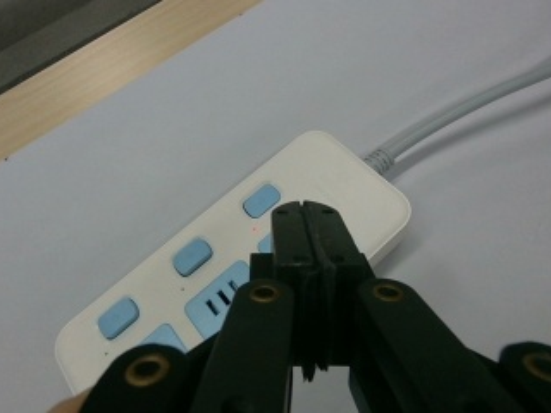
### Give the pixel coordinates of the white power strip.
(x=338, y=178)

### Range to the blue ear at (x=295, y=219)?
no blue ear visible

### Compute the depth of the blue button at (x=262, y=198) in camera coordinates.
about 7.2 in

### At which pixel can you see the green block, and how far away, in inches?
not in view

